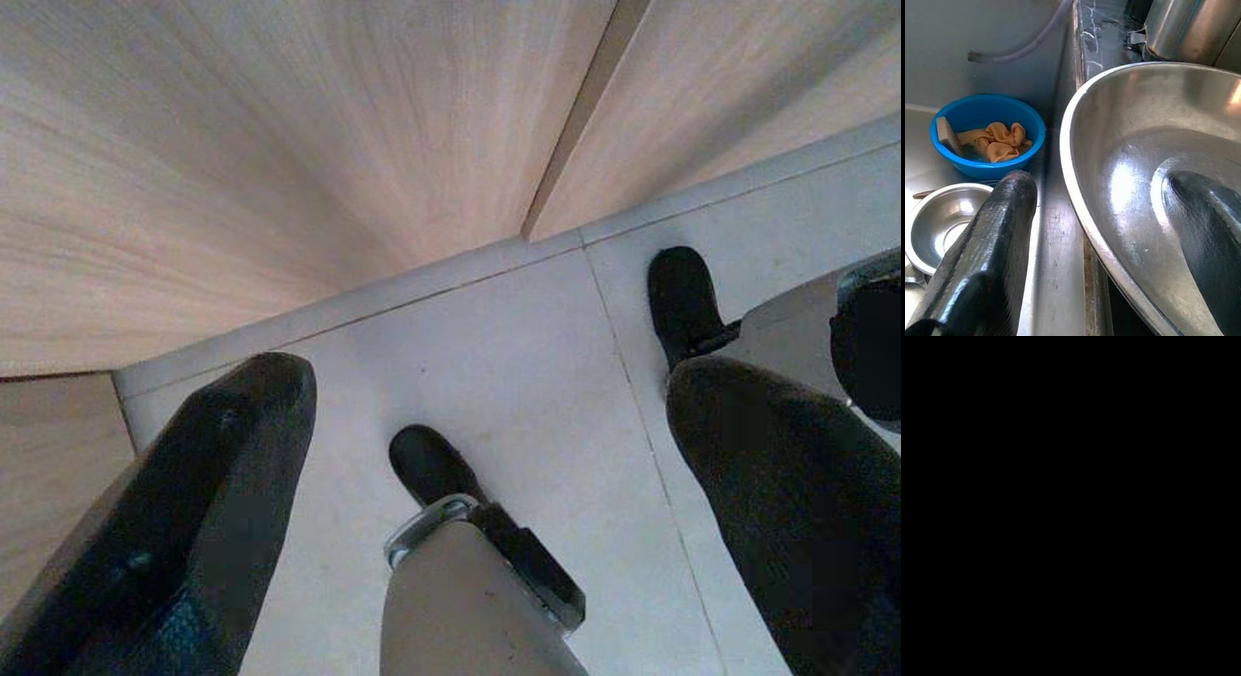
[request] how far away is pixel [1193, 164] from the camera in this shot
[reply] 17.5 centimetres
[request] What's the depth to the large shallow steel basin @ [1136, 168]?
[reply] 15.6 centimetres
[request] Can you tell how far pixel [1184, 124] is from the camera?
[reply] 18.6 centimetres
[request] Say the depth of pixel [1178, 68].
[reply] 17.7 centimetres
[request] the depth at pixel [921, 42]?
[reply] 40.2 centimetres
